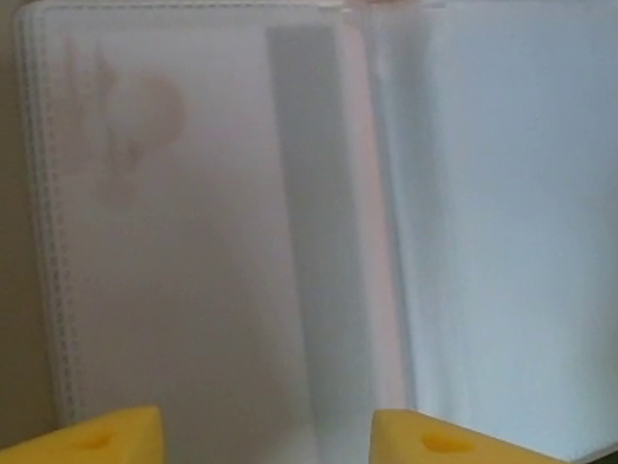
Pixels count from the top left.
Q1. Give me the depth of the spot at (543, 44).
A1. 13.7 centimetres.

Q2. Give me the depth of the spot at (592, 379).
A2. 14.3 centimetres.

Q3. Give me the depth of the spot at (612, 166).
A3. 14.5 centimetres.

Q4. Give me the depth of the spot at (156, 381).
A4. 9.9 centimetres.

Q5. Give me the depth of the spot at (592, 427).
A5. 14.4 centimetres.

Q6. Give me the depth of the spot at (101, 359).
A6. 9.6 centimetres.

